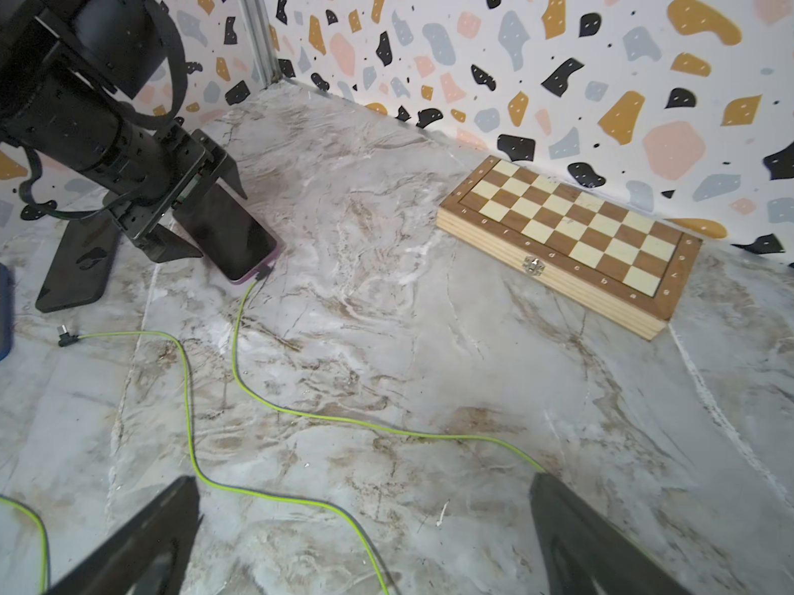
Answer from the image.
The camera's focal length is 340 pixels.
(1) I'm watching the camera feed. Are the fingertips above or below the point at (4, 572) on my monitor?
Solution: above
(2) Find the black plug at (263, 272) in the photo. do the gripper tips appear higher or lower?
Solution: lower
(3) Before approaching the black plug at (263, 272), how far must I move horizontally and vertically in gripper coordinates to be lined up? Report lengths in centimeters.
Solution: 12.2 centimeters left; 6.0 centimeters down
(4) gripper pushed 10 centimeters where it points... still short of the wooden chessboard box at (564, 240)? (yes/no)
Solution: yes
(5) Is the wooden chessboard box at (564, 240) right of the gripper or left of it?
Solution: right
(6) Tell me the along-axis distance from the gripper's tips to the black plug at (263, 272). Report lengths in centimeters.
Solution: about 29.8 centimeters
